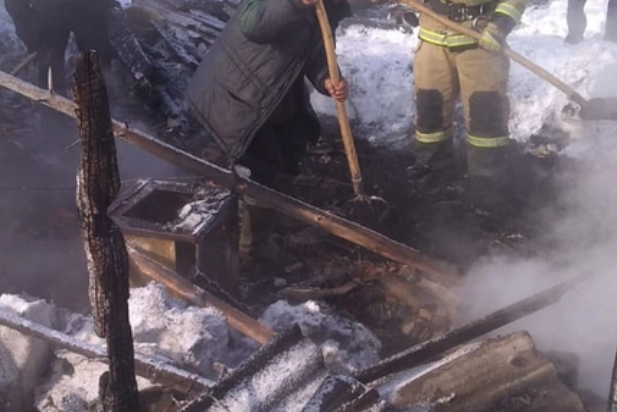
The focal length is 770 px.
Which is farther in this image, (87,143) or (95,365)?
(95,365)

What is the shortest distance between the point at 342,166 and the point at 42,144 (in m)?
2.98

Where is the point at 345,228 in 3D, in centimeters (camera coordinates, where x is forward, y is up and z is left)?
(469, -13, -22)

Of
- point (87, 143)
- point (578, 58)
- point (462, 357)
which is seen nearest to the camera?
point (87, 143)

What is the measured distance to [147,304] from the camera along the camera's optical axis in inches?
159

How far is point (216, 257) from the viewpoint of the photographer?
15.3 ft

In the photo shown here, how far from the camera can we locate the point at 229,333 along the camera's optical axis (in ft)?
13.4

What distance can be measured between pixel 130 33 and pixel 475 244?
4.98m

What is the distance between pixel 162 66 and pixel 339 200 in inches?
123

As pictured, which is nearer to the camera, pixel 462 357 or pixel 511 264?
pixel 462 357

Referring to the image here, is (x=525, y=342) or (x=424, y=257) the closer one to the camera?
(x=525, y=342)

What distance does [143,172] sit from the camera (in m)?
6.85

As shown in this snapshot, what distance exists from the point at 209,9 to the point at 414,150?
12.1 feet

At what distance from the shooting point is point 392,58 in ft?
28.1

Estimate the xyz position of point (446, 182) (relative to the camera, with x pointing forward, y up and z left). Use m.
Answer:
(6.79, 0.21, -1.19)

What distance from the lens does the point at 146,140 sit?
14.7ft

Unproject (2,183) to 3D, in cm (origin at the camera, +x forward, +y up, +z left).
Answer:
(653, 19, 267)

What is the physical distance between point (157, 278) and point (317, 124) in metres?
1.92

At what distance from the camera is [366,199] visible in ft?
17.1

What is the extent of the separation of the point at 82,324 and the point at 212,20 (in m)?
5.98

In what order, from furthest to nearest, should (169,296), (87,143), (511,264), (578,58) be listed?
1. (578,58)
2. (511,264)
3. (169,296)
4. (87,143)

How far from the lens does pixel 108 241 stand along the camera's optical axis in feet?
6.66

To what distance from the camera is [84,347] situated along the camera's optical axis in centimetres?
351
